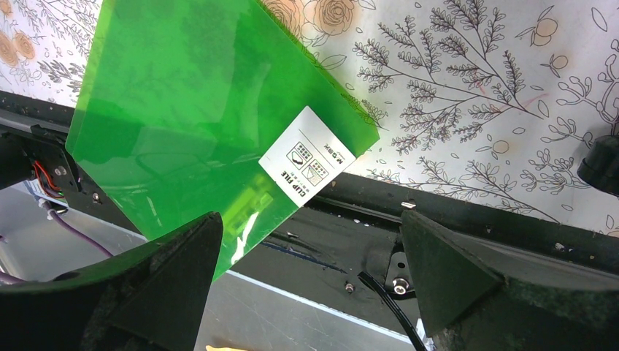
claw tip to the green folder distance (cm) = 18.2
